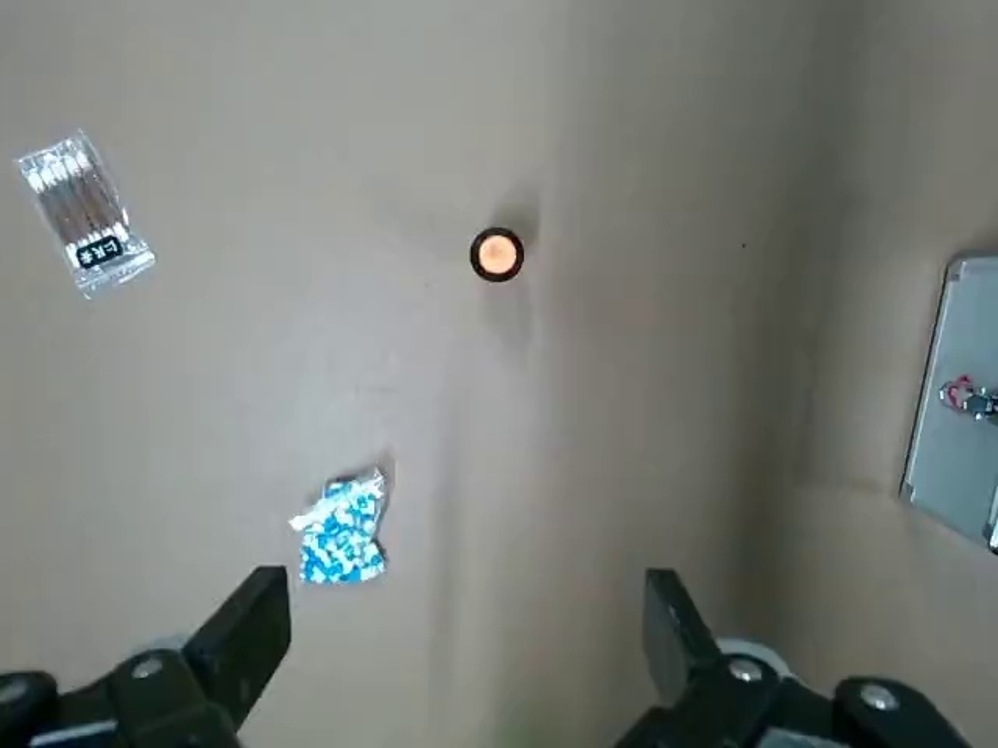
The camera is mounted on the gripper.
Query: Compute the depth of the orange-capped bottle in camera coordinates. Measure in meters.
Result: 0.479 meters
Query: will need to grip the orange-capped bottle, how wide is it
Measure in meters.
Result: 0.044 meters
Query: Would you say the blue-and-white packet is wider than 0.2 meters? Write 1 for yes and 0 for no.
Result: 0
